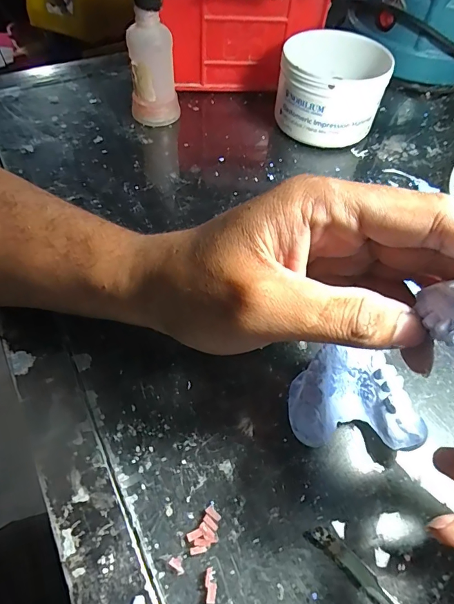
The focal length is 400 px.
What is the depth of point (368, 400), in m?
0.205
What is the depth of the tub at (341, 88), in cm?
35.6
